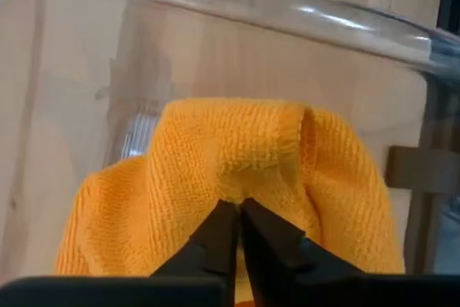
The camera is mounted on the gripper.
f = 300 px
The planar move that aligns the end effector with the orange microfiber towel at (x=224, y=169) is 0 centimeters to the left and 2 centimeters up.
The orange microfiber towel at (x=224, y=169) has a depth from the camera of 10 centimeters.
